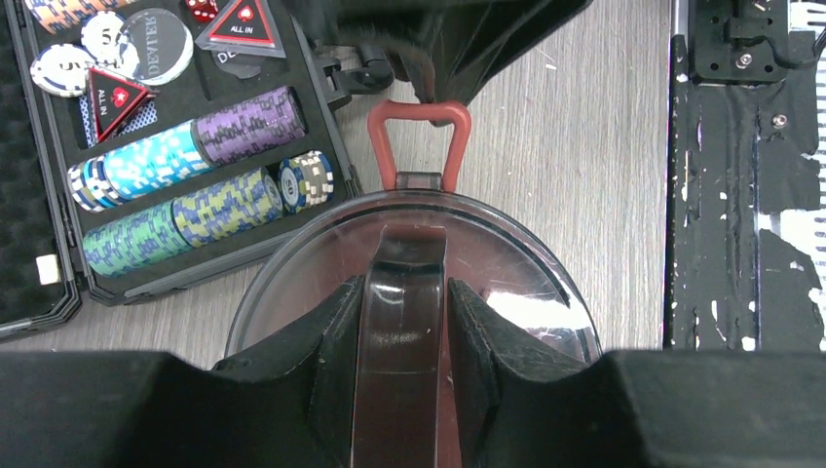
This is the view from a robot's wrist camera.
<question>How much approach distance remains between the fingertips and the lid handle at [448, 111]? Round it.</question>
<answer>Close to 2 inches.</answer>
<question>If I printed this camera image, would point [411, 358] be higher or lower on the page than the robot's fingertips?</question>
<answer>Point [411, 358] is lower in the camera image.</answer>
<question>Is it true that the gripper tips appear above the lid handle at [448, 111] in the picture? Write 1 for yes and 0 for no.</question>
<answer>0.</answer>
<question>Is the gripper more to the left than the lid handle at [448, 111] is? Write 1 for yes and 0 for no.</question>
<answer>1</answer>
